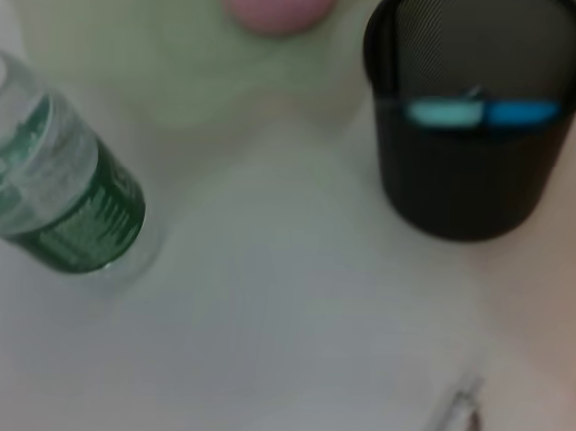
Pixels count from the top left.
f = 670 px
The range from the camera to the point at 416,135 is 9.3 in.
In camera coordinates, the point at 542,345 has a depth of 11.4 in.
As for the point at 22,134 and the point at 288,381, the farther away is the point at 288,381.
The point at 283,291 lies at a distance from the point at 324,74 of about 4.9 in.
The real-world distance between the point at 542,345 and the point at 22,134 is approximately 8.8 in.
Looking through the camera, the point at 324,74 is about 14.4 in away.
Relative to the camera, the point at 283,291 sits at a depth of 12.6 in.
